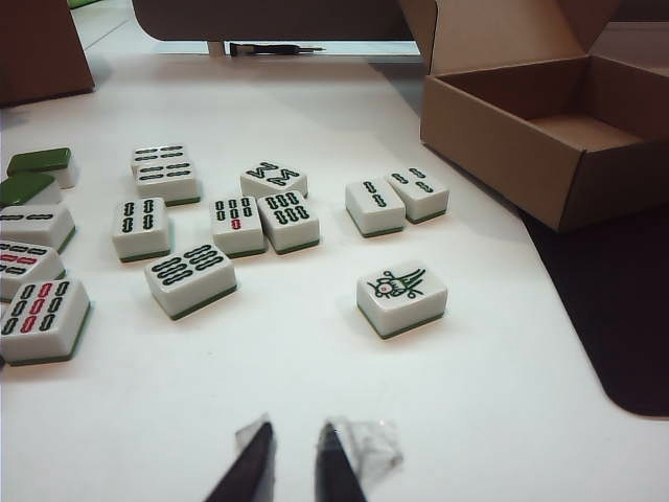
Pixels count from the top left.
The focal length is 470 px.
So how far away from us is point (262, 463) in this picture? 82 millimeters.
So how far is point (335, 212) from point (416, 68)? 366 millimeters.
How much is the distance from point (113, 141) to point (232, 461)? 370 millimeters.
Need to know the nearer one: point (232, 461) or point (416, 68). Point (232, 461).
Tell me the distance from the viewpoint to point (646, 19). 638 millimeters.
Tell me whether point (335, 212) is closer to the camera than point (522, 54). Yes or no? Yes.
How far does point (113, 141) lie from the point of view of this shot? 467 millimeters.
